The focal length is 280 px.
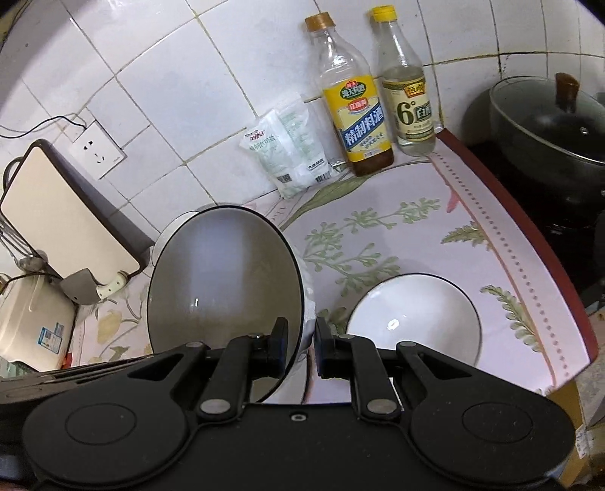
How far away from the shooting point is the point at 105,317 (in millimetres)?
514

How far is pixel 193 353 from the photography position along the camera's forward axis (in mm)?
84

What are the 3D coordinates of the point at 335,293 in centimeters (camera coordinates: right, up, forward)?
(4.5, -3.8, 33.7)

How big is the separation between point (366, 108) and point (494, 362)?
0.353 metres

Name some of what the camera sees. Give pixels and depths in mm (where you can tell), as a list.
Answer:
- white bag [291,151]: 411 mm
- cutting board [64,212]: 415 mm
- glass lid [548,125]
- rice cooker [34,320]

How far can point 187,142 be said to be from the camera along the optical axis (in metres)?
0.411

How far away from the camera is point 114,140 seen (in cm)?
37.3

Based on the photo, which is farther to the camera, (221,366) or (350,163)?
(350,163)

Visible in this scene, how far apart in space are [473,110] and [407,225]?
307 mm

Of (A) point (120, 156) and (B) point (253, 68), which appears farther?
(A) point (120, 156)

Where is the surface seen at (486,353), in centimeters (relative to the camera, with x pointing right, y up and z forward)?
(18.8, -9.2, 22.4)

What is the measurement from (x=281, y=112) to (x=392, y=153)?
187 millimetres

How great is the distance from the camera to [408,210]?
1.191ft

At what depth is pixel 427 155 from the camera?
1.333ft

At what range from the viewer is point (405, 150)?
41.5cm

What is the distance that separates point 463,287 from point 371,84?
28.7 centimetres

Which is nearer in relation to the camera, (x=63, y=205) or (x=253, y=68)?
(x=253, y=68)

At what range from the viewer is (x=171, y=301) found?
0.552ft
